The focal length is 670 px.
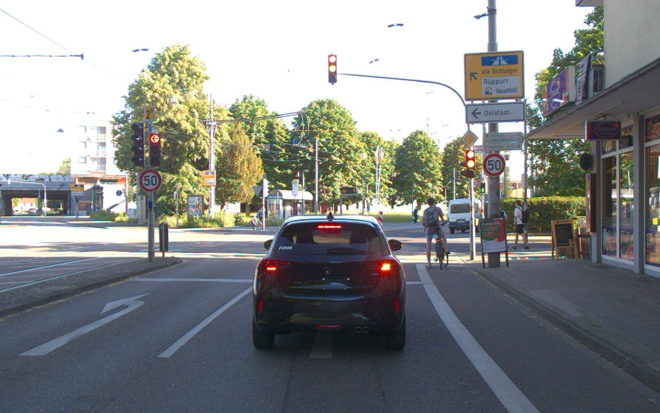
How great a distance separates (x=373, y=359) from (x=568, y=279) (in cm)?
737

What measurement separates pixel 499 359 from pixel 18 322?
6324 millimetres

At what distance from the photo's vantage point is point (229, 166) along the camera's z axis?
6438cm

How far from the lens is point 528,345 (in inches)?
300

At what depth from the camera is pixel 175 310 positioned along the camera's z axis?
10098 millimetres

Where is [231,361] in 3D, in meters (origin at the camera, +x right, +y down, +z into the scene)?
(-1.01, 1.51, 6.83)

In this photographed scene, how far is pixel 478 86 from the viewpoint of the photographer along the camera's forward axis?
17.4m

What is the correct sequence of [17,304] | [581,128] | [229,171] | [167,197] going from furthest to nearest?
[229,171], [167,197], [581,128], [17,304]

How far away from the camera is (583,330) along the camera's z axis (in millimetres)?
7957

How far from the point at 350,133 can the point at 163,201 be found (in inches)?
984

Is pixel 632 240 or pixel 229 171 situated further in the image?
pixel 229 171

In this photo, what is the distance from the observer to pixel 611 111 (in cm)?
1334

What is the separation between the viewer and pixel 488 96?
17.4 metres

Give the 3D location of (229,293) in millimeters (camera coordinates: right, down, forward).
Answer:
(-1826, 1504, 12208)

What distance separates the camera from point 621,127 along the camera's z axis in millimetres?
15051

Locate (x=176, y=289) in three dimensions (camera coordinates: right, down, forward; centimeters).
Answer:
(-288, 149, 1263)

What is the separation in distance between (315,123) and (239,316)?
6540 centimetres

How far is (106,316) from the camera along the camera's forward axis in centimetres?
947

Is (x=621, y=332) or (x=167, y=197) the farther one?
(x=167, y=197)

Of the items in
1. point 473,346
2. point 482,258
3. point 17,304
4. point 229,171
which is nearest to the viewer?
point 473,346

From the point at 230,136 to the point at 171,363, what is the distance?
193 ft

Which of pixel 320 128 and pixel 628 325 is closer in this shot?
pixel 628 325

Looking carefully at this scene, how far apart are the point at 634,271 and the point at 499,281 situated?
2899mm
